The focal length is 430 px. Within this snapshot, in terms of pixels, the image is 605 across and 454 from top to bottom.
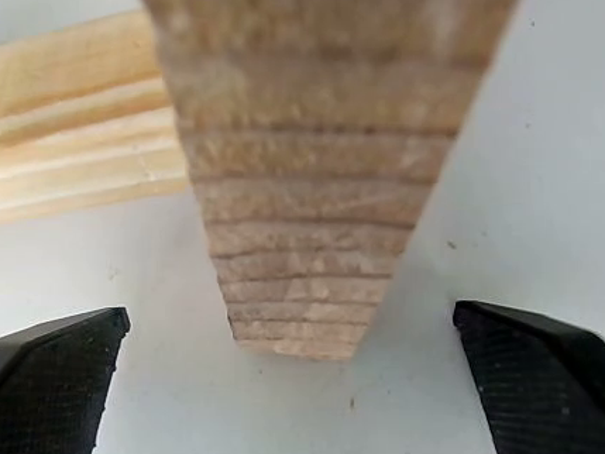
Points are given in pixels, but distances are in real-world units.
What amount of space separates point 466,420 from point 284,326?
46 millimetres

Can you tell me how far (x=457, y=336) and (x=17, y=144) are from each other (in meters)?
0.111

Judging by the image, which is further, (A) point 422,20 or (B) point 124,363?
(B) point 124,363

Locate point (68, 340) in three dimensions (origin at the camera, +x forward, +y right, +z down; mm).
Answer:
(73, -42, 20)

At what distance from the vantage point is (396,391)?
9.3cm

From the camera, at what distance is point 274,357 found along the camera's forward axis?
0.320 feet

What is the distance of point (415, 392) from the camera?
3.66 inches

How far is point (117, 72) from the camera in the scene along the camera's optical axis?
0.344 ft

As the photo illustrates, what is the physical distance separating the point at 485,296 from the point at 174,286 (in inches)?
2.99

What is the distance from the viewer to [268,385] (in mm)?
95

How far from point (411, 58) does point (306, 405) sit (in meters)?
0.076

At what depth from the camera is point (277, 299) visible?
0.240ft

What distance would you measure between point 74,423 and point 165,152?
6.3 cm

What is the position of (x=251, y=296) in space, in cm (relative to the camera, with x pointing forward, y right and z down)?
(7.4, -0.9, 1.2)

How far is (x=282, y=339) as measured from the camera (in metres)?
0.086

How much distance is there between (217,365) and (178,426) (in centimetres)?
1.6

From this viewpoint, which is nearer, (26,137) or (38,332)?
(38,332)

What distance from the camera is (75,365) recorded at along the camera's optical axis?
0.075 meters

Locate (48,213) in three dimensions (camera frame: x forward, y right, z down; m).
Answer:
(0.115, -0.070, -0.004)

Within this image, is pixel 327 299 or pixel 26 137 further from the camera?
pixel 26 137

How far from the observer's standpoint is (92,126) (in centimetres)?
10.0

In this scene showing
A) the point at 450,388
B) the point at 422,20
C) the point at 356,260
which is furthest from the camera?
the point at 450,388

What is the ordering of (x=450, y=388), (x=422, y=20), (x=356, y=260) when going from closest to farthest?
(x=422, y=20)
(x=356, y=260)
(x=450, y=388)
